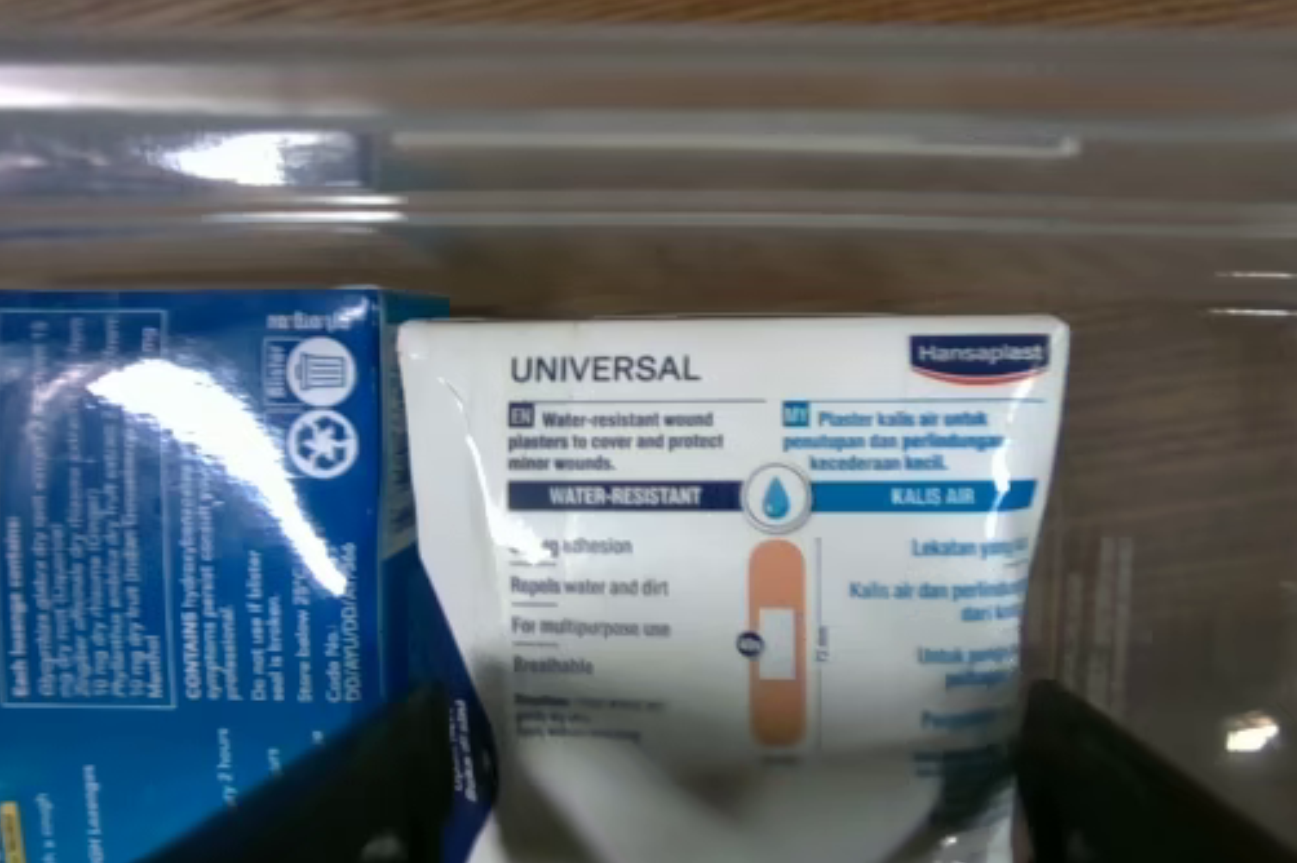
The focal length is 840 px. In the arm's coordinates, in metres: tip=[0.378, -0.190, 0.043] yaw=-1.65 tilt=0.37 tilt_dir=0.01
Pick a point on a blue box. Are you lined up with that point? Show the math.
Blue box: pixel (174, 600)
Spot straight below the gripper: (734, 707)
Error right in the picture ≈ -0.074 m
Error up in the picture ≈ 0.008 m
Picture right, in the arm's axes = (cos(yaw), sin(yaw)) = (cos(-1.65), sin(-1.65)) = (-0.079, -0.997)
Picture up, in the arm's axes = (-sin(yaw), cos(yaw)) = (0.997, -0.079)
Move = error right × picture right + error up × picture up = -0.074 × (-0.079, -0.997) + 0.008 × (0.997, -0.079) = (0.014, 0.073) m
New position = tip + move = (0.378, -0.190) + (0.014, 0.073) = (0.392, -0.117) m
Distance to move = √(0.014² + 0.073²) = 0.074 m
Lined up (within 0.02 m)? 0.074 ≥ 0.02, so no
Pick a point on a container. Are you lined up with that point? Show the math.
Container: pixel (1269, 205)
Spot straight below the gripper: (734, 707)
Error right in the picture ≈ 0.087 m
Error up in the picture ≈ 0.067 m
Picture right, in the arm's axes = (cos(yaw), sin(yaw)) = (cos(-1.65), sin(-1.65)) = (-0.079, -0.997)
Picture up, in the arm's axes = (-sin(yaw), cos(yaw)) = (0.997, -0.079)
Move = error right × picture right + error up × picture up = 0.087 × (-0.079, -0.997) + 0.067 × (0.997, -0.079) = (0.060, -0.092) m
New position = tip + move = (0.378, -0.190) + (0.060, -0.092) = (0.438, -0.282) m
Distance to move = √(0.060² + (-0.092)²) = 0.110 m
Lined up (within 0.02 m)? 0.110 ≥ 0.02, so no
